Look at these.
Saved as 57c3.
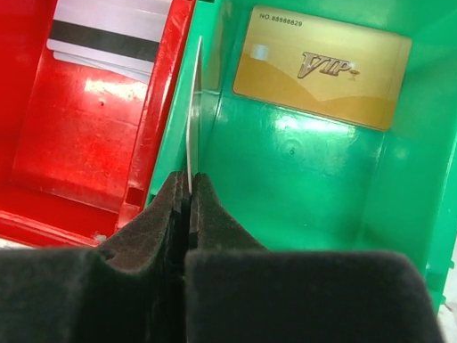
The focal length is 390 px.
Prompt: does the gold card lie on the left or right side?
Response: right

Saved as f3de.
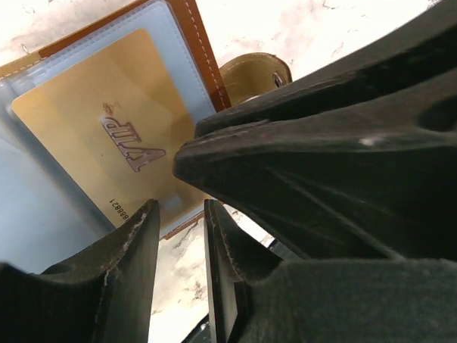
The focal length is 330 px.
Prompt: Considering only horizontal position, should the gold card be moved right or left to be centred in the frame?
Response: right

